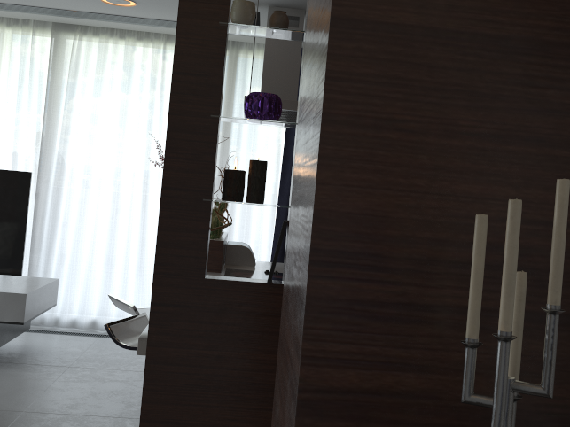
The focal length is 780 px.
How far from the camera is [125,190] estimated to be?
673cm

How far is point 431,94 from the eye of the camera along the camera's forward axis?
3.49ft

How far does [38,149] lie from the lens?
6676 mm

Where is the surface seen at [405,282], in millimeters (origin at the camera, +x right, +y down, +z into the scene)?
(165, 93, 1068)

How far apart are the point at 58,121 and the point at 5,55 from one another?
2.36 ft

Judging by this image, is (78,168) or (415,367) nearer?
(415,367)

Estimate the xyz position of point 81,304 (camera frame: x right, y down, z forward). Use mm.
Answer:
(-1702, 759, 6707)

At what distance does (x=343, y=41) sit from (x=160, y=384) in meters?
1.95

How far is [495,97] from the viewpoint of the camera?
3.50 ft

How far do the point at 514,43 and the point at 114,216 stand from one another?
5867 millimetres

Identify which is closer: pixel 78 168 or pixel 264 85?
pixel 264 85

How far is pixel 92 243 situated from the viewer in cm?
669

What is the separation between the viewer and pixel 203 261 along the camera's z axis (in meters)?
2.74

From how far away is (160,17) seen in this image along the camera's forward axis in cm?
595

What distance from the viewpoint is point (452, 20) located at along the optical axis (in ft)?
3.48

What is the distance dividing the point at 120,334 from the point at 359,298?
7.77 feet

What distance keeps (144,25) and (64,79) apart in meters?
0.92

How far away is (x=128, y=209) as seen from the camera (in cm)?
672

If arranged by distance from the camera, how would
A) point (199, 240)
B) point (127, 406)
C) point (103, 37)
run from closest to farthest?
point (199, 240), point (127, 406), point (103, 37)

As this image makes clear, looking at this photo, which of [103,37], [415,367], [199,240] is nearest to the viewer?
[415,367]

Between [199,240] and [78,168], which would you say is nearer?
[199,240]

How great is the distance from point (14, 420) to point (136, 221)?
2744 mm

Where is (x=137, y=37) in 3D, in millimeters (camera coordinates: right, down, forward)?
(-1258, -1508, 6695)
